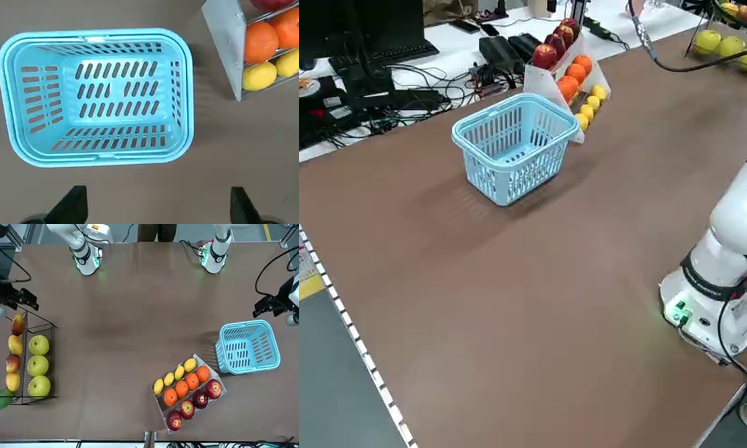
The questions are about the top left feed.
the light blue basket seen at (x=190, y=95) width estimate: 0.323 m.
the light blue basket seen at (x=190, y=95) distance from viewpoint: 0.420 m.
